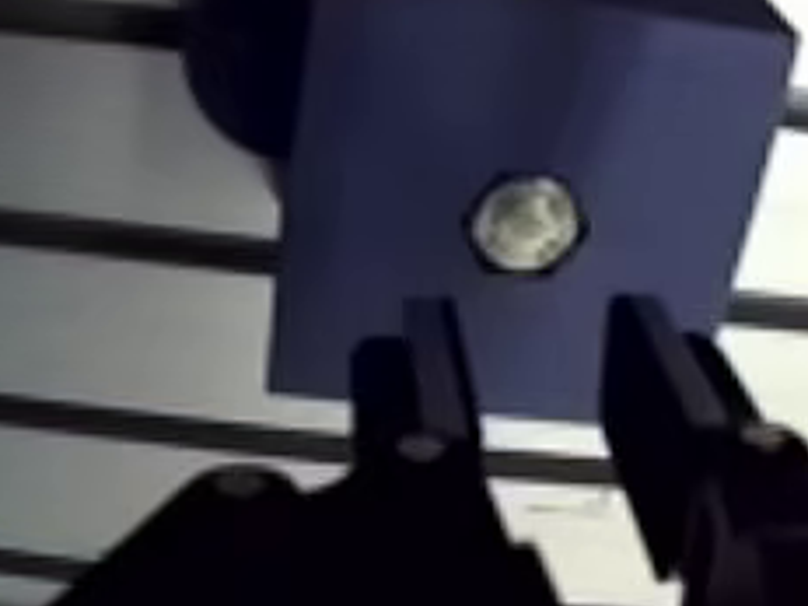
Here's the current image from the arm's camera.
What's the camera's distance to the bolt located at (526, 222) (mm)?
about 208 mm
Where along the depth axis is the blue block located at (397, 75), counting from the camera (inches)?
about 7.8 in
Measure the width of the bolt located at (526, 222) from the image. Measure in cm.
about 1.7 cm
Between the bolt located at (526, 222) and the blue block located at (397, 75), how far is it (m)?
about 0.032 m
